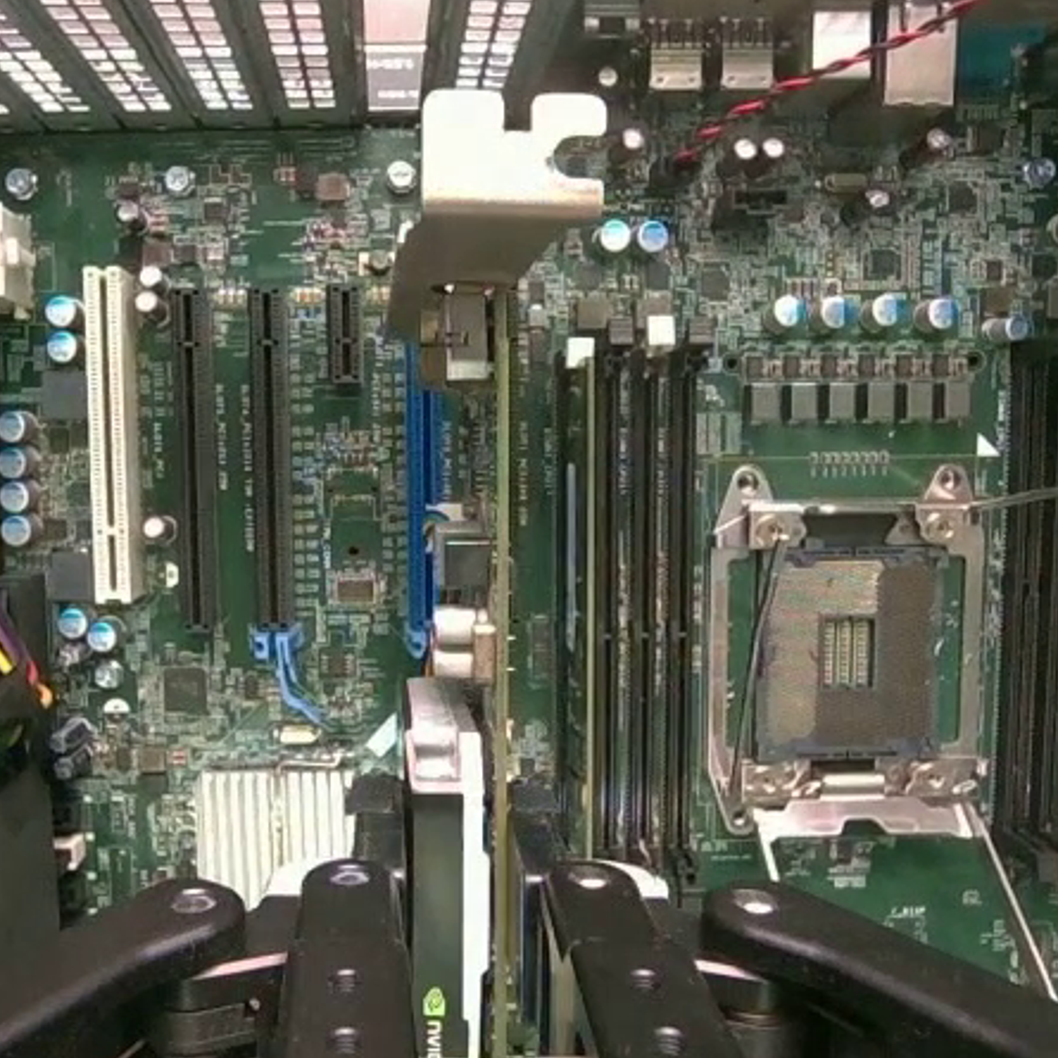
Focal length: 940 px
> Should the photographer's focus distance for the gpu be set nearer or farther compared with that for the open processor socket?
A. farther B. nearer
B. nearer
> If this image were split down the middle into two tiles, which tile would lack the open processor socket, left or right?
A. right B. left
B. left
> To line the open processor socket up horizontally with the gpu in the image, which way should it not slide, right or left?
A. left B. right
B. right
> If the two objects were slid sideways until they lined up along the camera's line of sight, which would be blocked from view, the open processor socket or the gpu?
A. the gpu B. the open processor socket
B. the open processor socket
